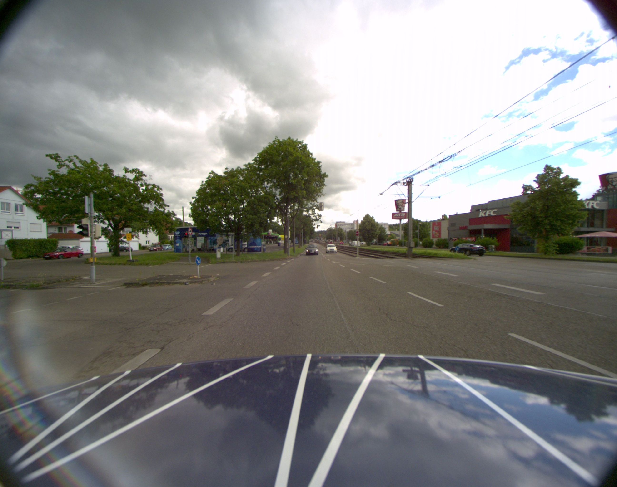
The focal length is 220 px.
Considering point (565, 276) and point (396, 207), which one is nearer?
point (565, 276)

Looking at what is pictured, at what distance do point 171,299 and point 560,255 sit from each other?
108ft

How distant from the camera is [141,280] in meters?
11.5

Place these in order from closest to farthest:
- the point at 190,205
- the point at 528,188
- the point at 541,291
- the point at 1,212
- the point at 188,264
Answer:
the point at 541,291 < the point at 188,264 < the point at 190,205 < the point at 528,188 < the point at 1,212

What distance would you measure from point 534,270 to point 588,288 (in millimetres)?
5784

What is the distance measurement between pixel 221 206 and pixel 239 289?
1254 centimetres

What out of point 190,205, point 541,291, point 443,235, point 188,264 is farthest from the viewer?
point 443,235

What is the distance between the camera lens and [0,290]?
926cm

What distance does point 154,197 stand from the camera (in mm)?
25250

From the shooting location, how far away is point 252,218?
19.9 meters

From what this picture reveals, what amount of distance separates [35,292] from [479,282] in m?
18.0

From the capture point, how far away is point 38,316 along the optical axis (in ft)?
19.1

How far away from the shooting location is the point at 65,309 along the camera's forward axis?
251 inches

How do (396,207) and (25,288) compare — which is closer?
(25,288)

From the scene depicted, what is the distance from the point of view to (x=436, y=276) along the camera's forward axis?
9.98 metres

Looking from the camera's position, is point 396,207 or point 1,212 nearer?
point 1,212

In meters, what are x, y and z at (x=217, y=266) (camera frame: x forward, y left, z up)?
(17.35, 7.38, -1.68)

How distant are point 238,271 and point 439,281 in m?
11.4

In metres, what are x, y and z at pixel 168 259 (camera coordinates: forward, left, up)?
(21.17, 13.77, -1.32)

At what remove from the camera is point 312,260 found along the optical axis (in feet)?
72.9

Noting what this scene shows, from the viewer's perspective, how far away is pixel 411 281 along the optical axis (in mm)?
9080

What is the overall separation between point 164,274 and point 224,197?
28.3 feet

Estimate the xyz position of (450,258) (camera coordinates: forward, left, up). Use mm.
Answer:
(19776, -12813, -1111)
